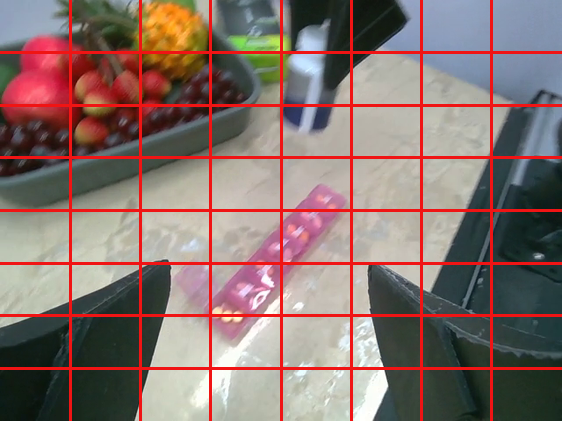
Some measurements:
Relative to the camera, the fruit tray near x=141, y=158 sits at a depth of 39.0 centimeters.
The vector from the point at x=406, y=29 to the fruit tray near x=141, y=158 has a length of 55.1 centimeters.
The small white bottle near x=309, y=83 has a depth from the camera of 29.7 centimeters.
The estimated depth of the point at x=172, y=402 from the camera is 28.6 centimeters.
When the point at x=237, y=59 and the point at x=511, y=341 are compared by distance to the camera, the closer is the point at x=511, y=341.
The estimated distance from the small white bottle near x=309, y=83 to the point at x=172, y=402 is 29.6 centimeters.
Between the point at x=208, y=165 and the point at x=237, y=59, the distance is 16.0 centimeters.
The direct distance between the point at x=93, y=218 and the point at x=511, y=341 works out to 40.6 centimeters.
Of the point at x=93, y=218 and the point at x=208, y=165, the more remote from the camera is the point at x=208, y=165.
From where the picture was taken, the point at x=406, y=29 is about 64.4 centimeters away.
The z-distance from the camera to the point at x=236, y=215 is 40.0 centimeters.
